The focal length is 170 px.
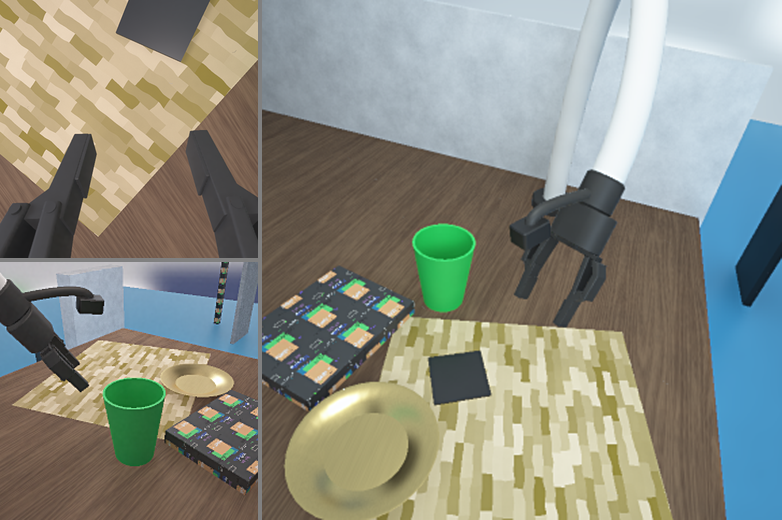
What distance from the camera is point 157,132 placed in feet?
0.605

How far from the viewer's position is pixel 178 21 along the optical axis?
16.4 centimetres

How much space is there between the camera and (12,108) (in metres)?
0.211

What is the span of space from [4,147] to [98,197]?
13.0 centimetres

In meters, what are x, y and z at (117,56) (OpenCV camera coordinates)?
(-0.011, -0.075, 0.182)

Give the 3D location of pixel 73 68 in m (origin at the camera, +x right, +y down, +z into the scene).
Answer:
(-0.060, -0.066, 0.192)

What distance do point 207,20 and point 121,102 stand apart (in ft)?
0.373

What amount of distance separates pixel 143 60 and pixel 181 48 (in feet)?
0.125

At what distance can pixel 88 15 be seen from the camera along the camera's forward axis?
0.182m

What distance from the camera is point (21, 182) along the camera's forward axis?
0.223 metres

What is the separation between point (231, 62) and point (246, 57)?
14mm

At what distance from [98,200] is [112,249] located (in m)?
0.064

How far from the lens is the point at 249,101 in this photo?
165mm

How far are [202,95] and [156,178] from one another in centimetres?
10.0

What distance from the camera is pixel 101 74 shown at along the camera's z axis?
187 mm

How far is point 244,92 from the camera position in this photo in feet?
0.540

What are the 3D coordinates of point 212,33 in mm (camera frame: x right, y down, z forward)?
(79, -91, 163)

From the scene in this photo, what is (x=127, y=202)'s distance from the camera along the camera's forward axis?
20.1cm
